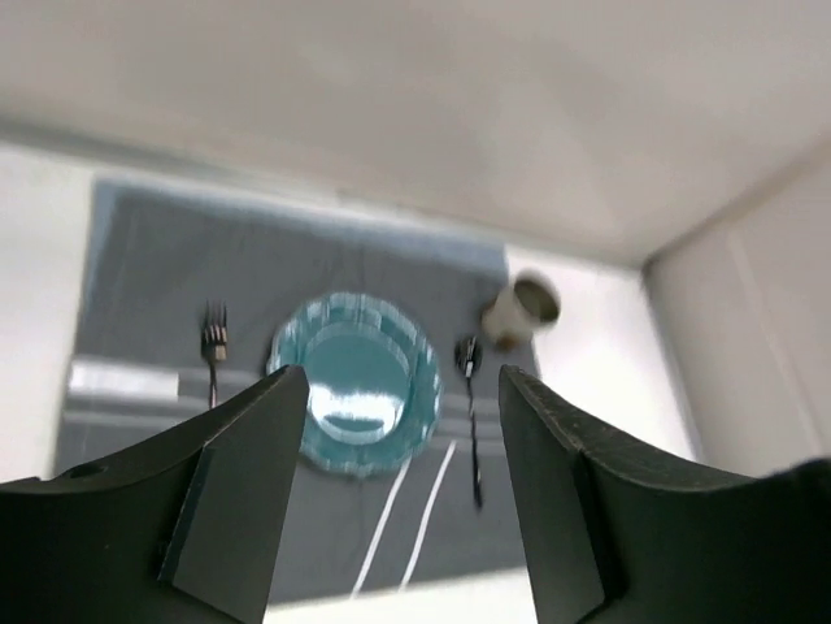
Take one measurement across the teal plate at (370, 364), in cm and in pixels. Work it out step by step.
Real size ≈ 20.5 cm
Edge pixels: (325, 298), (395, 469)
Apparent size = √((395 − 325)² + (469 − 298)²) = 185 px
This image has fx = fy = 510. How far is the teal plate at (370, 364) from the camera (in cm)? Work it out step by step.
Distance = focal length × real size / apparent size = 510 × 20.5 / 185 = 56.5 cm
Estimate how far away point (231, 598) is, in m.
0.092
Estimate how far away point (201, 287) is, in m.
0.533
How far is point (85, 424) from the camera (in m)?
0.437
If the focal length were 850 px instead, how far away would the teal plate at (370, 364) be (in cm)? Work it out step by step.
Distance = focal length × real size / apparent size = 850 × 20.5 / 185 = 94.2 cm
